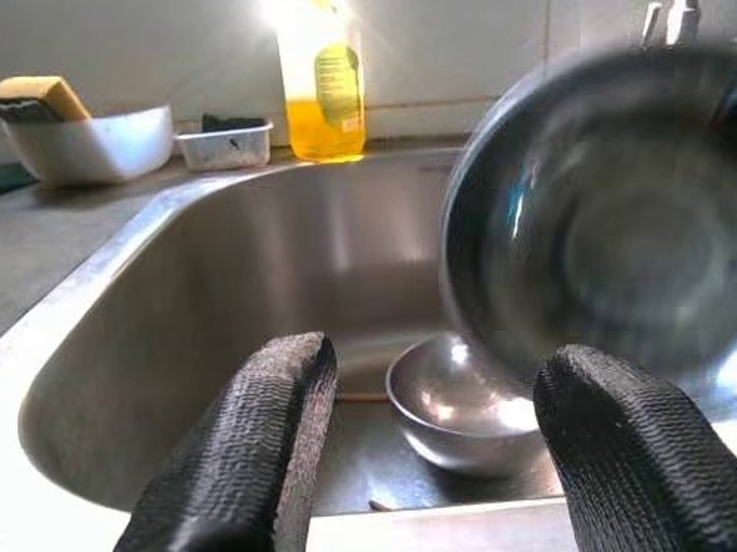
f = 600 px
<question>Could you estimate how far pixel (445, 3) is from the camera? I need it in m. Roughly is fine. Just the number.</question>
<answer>0.58</answer>
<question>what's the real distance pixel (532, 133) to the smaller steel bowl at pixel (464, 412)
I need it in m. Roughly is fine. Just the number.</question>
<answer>0.29</answer>
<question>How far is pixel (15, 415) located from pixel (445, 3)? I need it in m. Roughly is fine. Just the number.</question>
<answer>0.52</answer>
